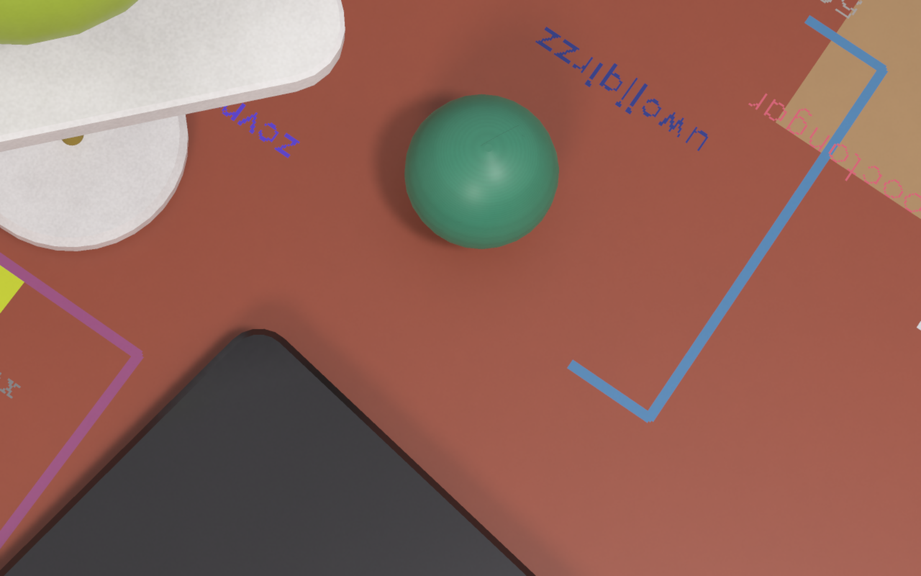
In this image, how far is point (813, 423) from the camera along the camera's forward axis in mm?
569

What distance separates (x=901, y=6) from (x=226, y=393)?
0.217 meters

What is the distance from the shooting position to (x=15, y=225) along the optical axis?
558mm

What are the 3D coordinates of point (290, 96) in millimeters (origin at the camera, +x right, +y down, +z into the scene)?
(-46, -51, 581)

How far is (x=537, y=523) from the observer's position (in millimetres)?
557

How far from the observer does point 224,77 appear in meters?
0.437

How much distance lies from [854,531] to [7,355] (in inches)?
8.81

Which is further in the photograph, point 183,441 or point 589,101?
point 589,101

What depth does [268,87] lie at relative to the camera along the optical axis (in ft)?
1.438

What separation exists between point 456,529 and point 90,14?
193 millimetres

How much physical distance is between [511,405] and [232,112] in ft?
0.355

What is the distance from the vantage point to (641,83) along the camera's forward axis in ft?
1.934

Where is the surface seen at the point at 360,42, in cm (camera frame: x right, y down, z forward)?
(-2.7, -6.7, 58.6)

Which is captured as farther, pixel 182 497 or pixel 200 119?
pixel 200 119

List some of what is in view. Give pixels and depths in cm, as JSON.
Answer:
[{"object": "ball", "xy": [481, 171], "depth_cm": 53.9}]

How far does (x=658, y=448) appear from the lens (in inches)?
22.23

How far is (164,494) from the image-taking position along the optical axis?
0.540 m
